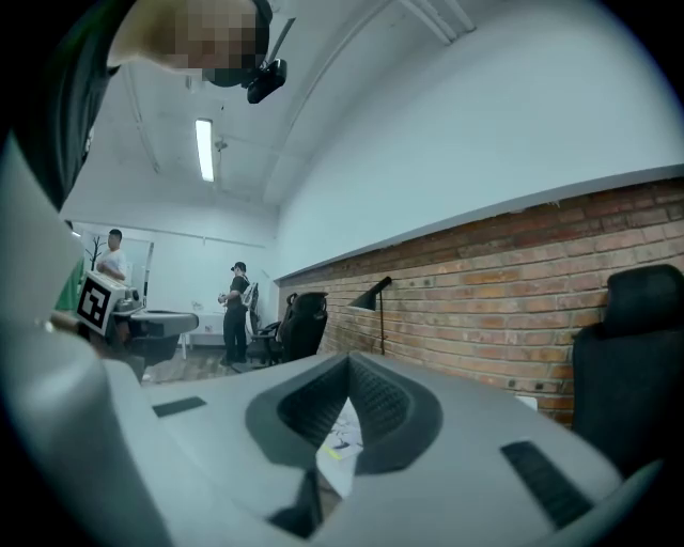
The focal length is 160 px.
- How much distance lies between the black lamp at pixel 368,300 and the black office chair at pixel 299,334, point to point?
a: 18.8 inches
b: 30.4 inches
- a: 18.8 inches
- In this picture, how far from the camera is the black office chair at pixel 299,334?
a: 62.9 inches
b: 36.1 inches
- b: 36.1 inches
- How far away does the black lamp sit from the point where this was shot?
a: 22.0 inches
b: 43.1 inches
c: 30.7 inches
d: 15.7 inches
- c: 30.7 inches
